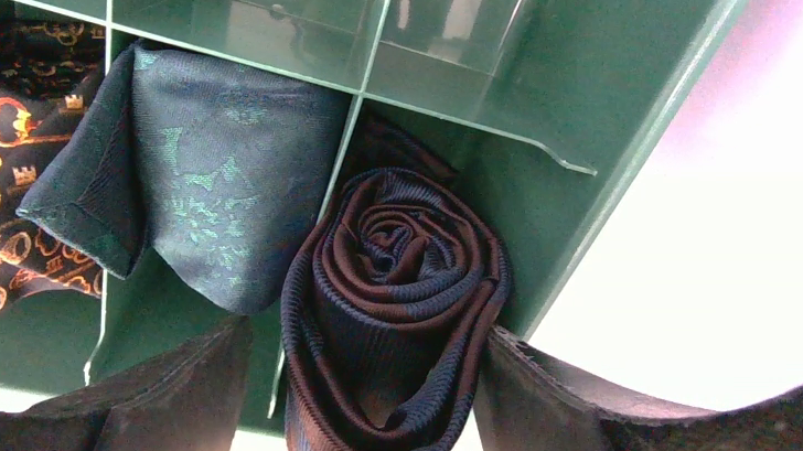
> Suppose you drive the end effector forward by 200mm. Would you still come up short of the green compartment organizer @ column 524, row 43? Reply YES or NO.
NO
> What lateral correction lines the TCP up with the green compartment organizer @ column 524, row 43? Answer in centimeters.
6.1 to the right
